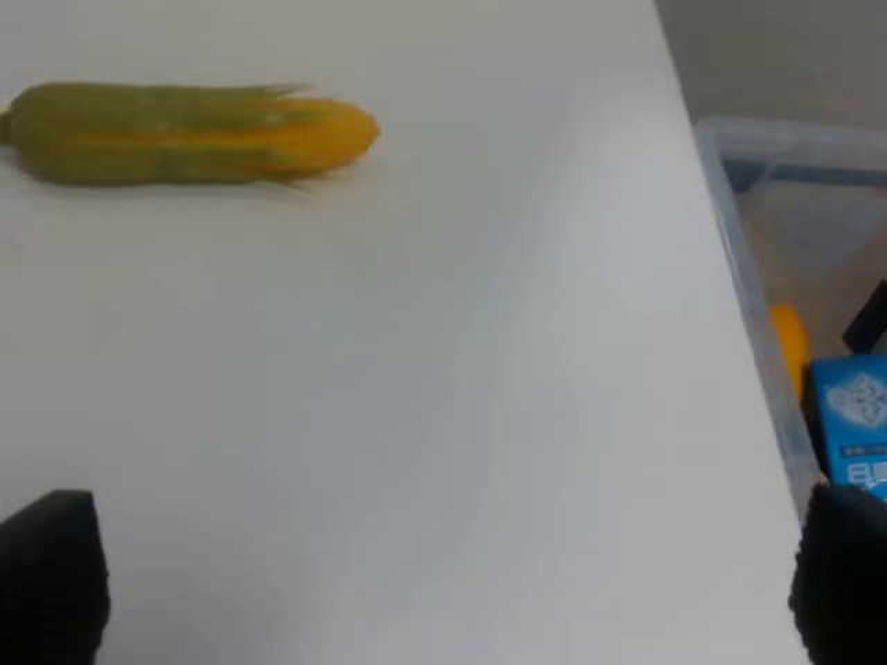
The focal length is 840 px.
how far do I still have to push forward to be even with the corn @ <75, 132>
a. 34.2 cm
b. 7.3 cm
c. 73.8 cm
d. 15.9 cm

a

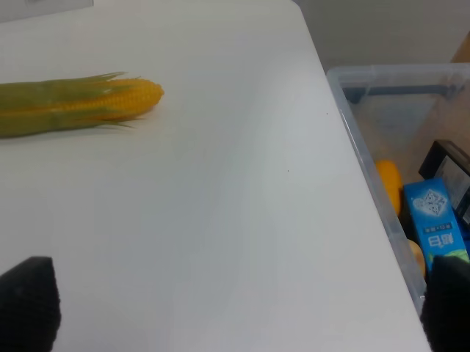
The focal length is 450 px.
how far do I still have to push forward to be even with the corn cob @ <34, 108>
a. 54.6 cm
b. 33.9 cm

b

